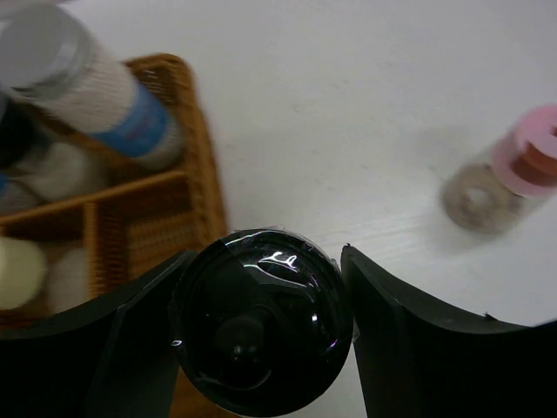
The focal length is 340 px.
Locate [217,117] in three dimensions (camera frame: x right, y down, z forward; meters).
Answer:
(-0.065, -0.098, 0.355)

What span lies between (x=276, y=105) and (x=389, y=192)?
0.469 ft

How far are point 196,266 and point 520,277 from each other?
0.277 metres

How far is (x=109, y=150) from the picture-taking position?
35.0cm

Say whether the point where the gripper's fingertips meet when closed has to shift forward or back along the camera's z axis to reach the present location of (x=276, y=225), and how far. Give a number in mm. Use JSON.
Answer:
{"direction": "forward", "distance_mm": 163}

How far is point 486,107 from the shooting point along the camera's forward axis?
0.320 meters

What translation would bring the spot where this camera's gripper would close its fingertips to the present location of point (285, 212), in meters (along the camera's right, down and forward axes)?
(0.009, -0.019, 0.166)

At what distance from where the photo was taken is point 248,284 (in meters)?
0.102

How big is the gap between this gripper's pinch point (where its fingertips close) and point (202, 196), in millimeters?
131

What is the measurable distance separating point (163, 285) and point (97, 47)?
18.7 centimetres

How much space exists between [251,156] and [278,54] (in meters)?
0.123

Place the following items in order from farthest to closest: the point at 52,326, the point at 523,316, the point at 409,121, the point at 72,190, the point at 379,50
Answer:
the point at 379,50 > the point at 409,121 > the point at 72,190 > the point at 523,316 > the point at 52,326

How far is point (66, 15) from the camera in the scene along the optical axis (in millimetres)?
201

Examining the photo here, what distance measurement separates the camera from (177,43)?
0.393 meters

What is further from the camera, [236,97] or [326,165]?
[236,97]

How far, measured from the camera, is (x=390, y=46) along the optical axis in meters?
0.354

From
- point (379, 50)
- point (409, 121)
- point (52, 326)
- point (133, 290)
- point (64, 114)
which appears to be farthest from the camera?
point (379, 50)

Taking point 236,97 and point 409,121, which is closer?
point 409,121

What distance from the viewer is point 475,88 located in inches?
12.90

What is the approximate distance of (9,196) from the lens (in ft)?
1.020

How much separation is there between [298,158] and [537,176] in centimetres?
18.9

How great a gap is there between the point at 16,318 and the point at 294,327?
29.0cm

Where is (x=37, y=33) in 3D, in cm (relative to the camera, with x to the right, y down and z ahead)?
(-14.4, -10.6, 20.1)

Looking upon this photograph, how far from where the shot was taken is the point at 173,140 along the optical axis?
313mm

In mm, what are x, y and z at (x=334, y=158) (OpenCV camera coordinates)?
(52, -50, 324)

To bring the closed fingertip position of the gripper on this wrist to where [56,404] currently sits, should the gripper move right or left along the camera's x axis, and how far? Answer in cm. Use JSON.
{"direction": "left", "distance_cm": 3.5}

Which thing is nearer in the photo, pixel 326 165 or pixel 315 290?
pixel 315 290
